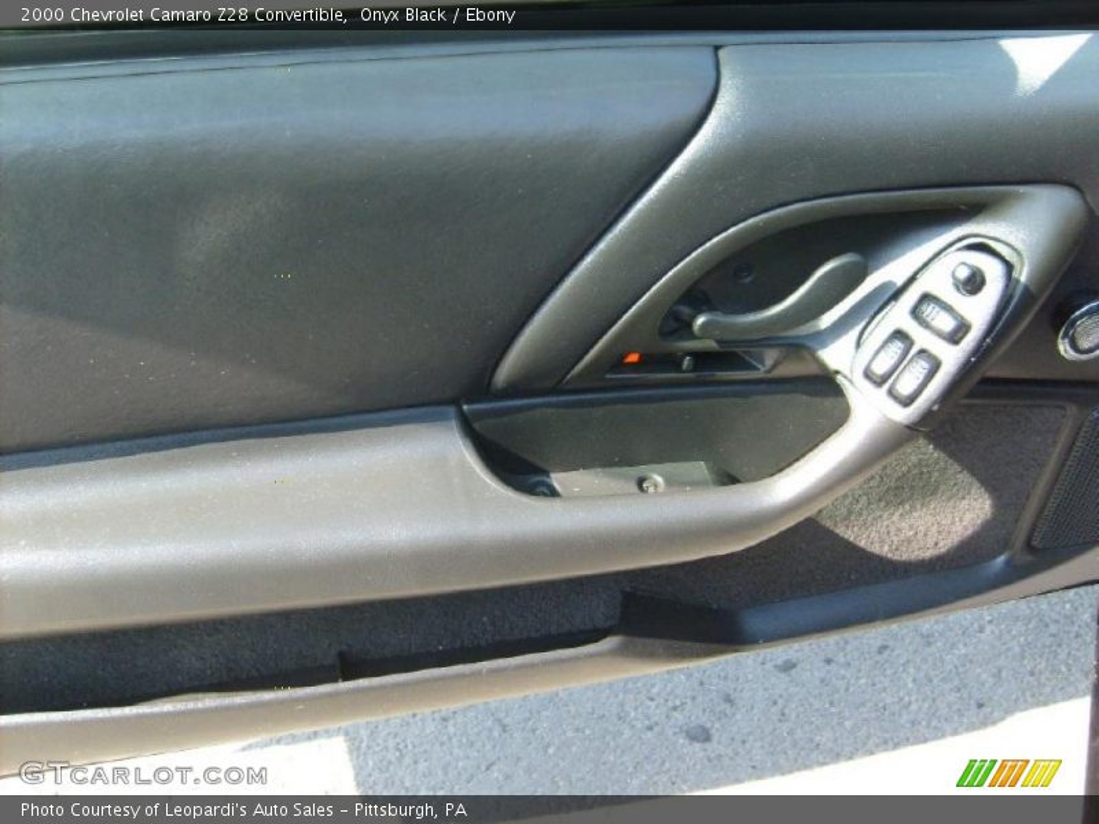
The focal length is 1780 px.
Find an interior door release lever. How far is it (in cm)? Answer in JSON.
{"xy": [791, 306], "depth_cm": 107.9}
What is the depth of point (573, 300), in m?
1.058
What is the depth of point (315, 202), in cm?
100.0
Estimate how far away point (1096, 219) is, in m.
1.080
